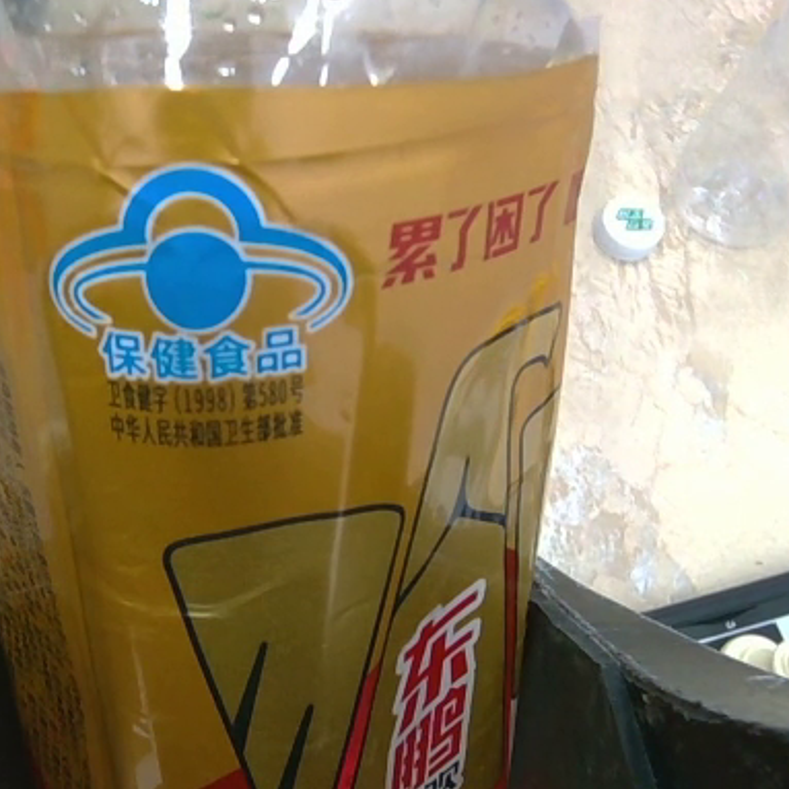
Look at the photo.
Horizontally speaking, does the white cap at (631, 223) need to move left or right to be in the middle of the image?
left

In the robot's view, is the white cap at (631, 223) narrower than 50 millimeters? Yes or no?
yes

